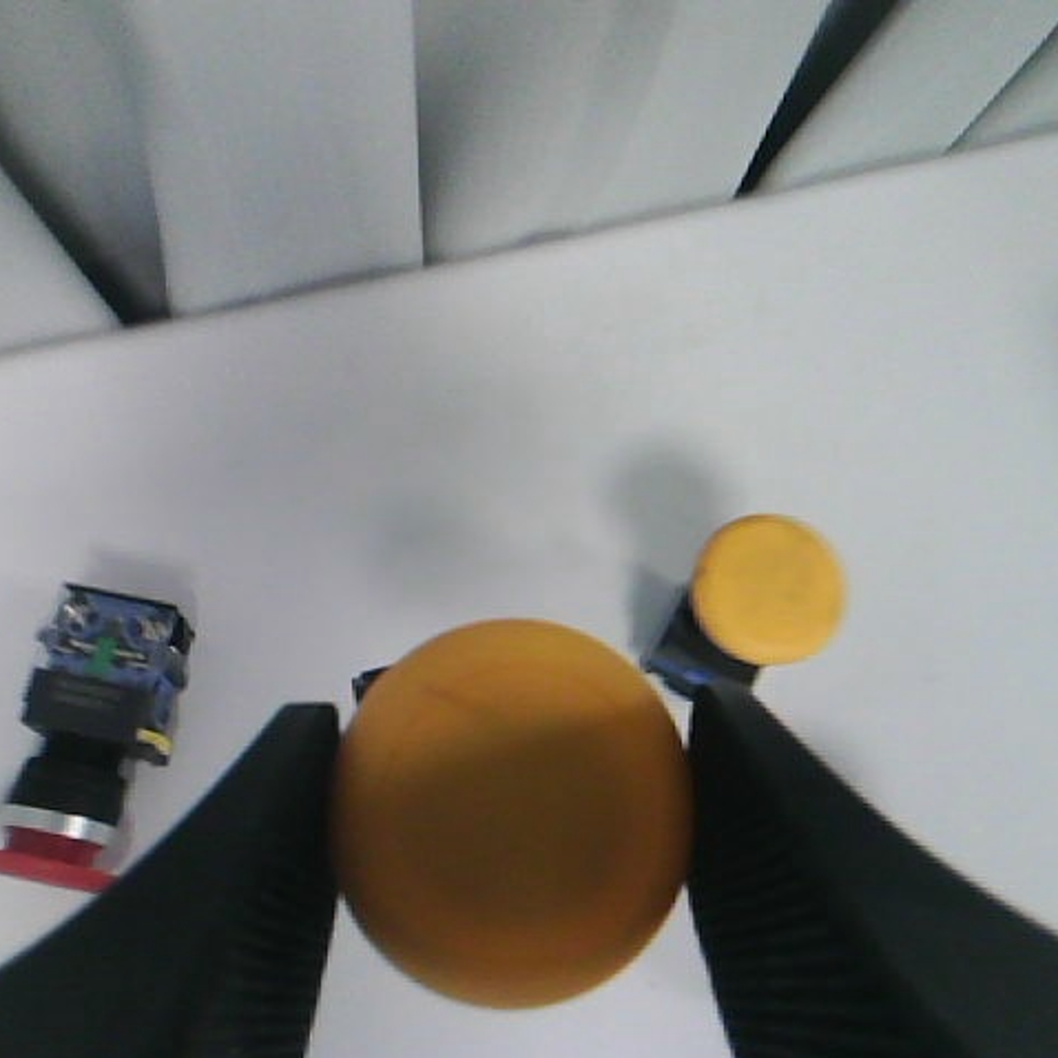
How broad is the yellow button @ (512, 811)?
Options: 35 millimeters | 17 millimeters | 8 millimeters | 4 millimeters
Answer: 35 millimeters
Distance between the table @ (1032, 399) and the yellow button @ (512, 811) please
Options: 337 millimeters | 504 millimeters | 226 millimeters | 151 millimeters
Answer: 337 millimeters
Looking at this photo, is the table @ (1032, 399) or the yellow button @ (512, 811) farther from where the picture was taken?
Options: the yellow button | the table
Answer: the table
